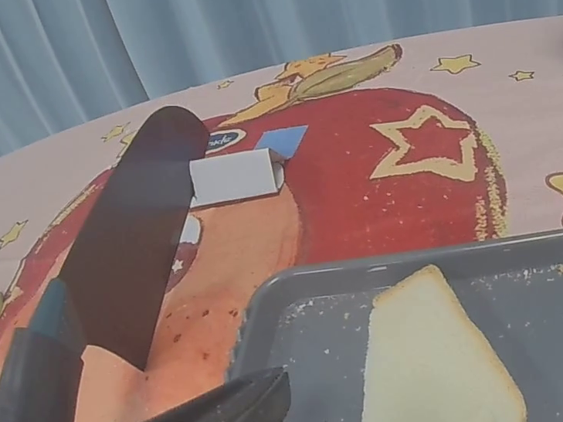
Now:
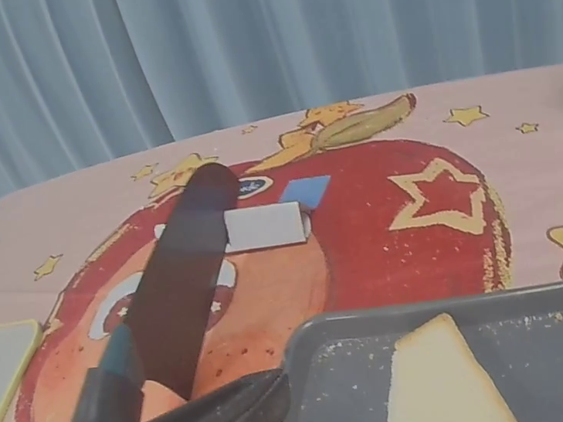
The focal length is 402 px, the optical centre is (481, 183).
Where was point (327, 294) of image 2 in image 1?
[299, 247]
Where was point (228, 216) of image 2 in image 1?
[194, 166]
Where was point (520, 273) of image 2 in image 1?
[518, 222]
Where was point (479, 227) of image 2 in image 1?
[470, 174]
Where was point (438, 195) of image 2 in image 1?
[424, 141]
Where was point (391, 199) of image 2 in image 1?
[373, 146]
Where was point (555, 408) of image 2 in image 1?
out of view
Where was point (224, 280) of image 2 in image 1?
[187, 237]
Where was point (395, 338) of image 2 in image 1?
[373, 294]
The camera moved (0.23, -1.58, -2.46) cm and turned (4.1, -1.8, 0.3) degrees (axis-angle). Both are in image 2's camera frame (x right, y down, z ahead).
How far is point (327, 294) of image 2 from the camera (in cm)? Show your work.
In image 1: (299, 247)
Lens distortion: too large to triangulate
Depth by eye ≈ 21.1 cm
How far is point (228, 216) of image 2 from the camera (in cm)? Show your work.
In image 1: (194, 166)
Lens distortion: too large to triangulate
Depth by eye ≈ 23.9 cm
